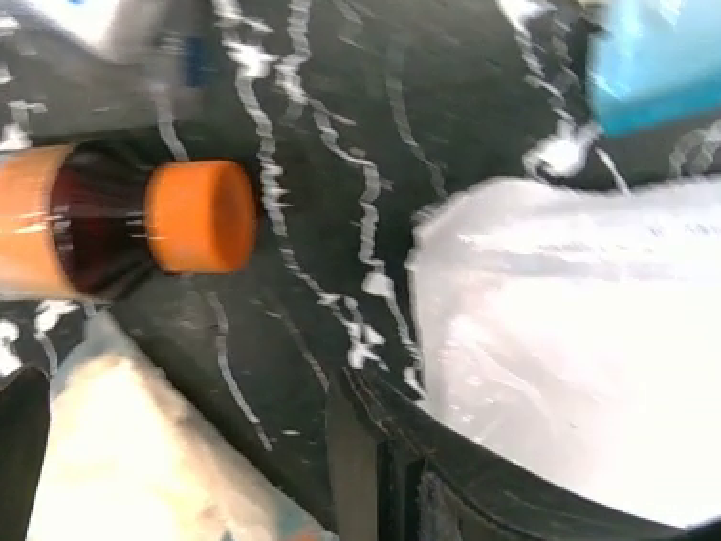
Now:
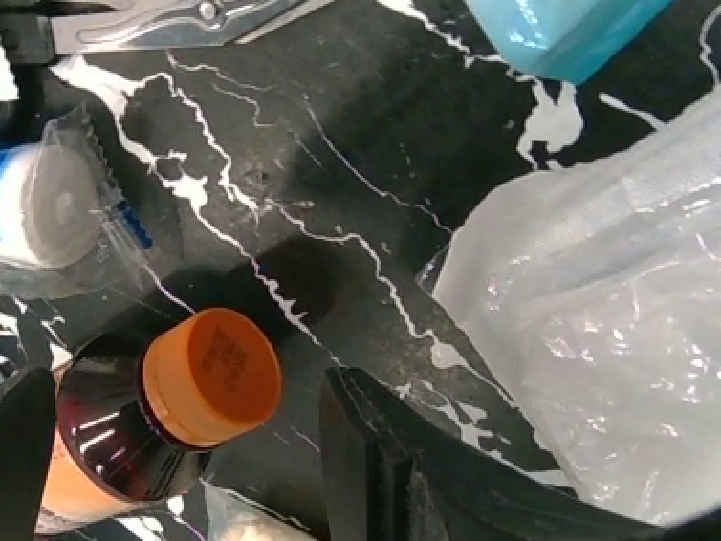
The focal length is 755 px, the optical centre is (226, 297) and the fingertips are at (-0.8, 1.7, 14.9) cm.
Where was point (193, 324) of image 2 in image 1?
[218, 167]
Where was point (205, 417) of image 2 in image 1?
[197, 247]
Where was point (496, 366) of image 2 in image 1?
[425, 310]
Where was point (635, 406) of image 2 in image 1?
[509, 374]
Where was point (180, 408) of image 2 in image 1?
[174, 230]
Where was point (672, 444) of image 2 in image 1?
[519, 405]
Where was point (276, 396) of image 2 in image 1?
[245, 258]
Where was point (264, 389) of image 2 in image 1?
[239, 247]
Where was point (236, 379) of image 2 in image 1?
[227, 228]
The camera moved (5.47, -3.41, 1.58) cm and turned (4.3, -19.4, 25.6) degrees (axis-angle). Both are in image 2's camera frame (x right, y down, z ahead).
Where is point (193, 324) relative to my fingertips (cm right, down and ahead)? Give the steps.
Match in image 1: (218, 167)
Lens distortion: small
Corrected for the turn = (218, 167) rotated by (-4.3, 19.4, -25.6) degrees = (426, 178)
Disparity in x = 426 - 193 = 233 px
Pixels from centre = 426 - 226 = 200 px
Depth = (focal length * move right - pixels from centre * move ahead) / disparity = (755 * 5.47 - 200 * 1.58) / 233 = (4129.85 - 316) / 233 = 3813.85 / 233 = 16.4 cm
Right of the camera = (x - centre x) * depth / focal length = (193 - 226) * 16.4 / 755 = -0.7 cm
Down from the camera = (y - centre y) * depth / focal length = (324 - 297) * 16.4 / 755 = 0.6 cm
Offset = (right, down, depth) - fingertips = (-0.7, 0.6, 16.4) - (-0.8, 1.7, 14.9) = (0.1, -1.1, 1.5) cm
Between the fingers? no
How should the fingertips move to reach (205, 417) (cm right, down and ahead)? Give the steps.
Match in image 1: (197, 247)
Lens distortion: small
Corrected for the turn = (197, 247) rotated by (-4.3, 19.4, -25.6) degrees = (444, 261)
Disparity in x = 444 - 205 = 239 px
Pixels from centre = 444 - 226 = 218 px
Depth = (focal length * move right - pixels from centre * move ahead) / disparity = (755 * 5.47 - 218 * 1.58) / 239 = (4129.85 - 344.44) / 239 = 3785.41 / 239 = 15.8 cm
Right of the camera = (x - centre x) * depth / focal length = (205 - 226) * 15.8 / 755 = -0.4 cm
Down from the camera = (y - centre y) * depth / focal length = (417 - 297) * 15.8 / 755 = 2.5 cm
Offset = (right, down, depth) - fingertips = (-0.4, 2.5, 15.8) - (-0.8, 1.7, 14.9) = (0.4, 0.8, 0.9) cm
Between the fingers? maybe
